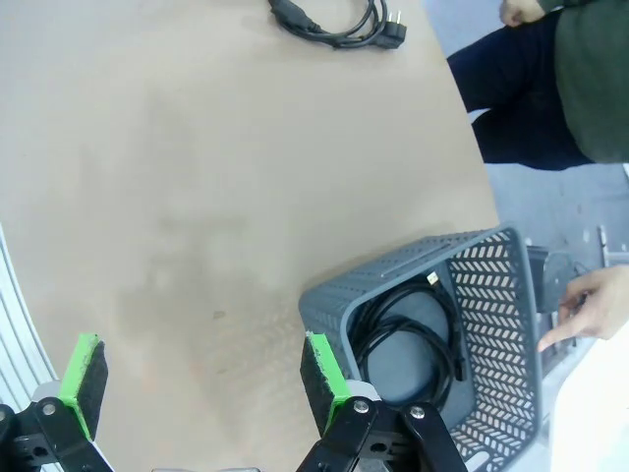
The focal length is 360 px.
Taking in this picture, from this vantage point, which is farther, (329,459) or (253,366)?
(253,366)

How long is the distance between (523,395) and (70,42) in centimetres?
67.7

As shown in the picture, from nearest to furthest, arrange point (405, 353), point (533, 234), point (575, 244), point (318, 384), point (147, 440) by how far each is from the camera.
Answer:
point (318, 384), point (147, 440), point (405, 353), point (533, 234), point (575, 244)

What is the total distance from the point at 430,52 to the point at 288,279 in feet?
1.21

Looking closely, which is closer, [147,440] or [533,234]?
[147,440]

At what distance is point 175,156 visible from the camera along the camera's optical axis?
1.068 ft

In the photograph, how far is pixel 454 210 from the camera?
0.45m

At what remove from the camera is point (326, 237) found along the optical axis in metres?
0.38

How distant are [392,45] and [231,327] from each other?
38.2cm

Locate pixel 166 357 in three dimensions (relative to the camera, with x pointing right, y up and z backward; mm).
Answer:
(-146, -113, -322)

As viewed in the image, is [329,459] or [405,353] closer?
[329,459]

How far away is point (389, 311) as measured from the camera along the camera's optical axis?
15.91 inches

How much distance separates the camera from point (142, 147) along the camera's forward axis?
314 mm

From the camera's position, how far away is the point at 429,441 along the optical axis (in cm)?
8.4

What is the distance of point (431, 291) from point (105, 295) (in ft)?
1.19

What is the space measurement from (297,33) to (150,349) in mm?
372

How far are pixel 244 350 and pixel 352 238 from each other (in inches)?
6.57

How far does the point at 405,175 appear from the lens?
0.42m

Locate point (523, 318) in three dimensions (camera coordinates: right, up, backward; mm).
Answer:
(234, -84, -348)

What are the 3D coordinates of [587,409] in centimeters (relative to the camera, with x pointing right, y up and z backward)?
(67.8, -41.3, -63.0)

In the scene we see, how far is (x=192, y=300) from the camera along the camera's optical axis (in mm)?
332

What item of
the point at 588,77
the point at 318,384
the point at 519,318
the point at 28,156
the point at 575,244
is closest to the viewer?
the point at 318,384

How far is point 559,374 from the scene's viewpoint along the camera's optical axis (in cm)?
170.1
